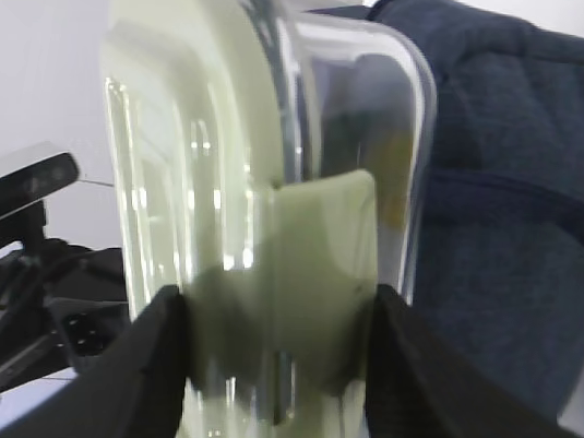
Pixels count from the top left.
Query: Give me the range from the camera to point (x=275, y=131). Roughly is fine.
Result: The distance between the lens and point (x=275, y=131) is 0.09 metres.
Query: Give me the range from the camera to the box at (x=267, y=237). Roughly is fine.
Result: The distance between the lens and the box at (x=267, y=237) is 0.09 metres.
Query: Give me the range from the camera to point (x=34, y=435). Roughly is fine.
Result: The distance between the lens and point (x=34, y=435) is 0.07 metres.
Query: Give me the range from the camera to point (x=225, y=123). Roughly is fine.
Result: The distance between the lens and point (x=225, y=123) is 0.09 metres.
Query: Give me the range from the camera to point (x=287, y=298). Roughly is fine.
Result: The distance between the lens and point (x=287, y=298) is 0.09 metres.
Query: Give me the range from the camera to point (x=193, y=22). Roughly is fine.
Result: The distance between the lens and point (x=193, y=22) is 0.09 metres.
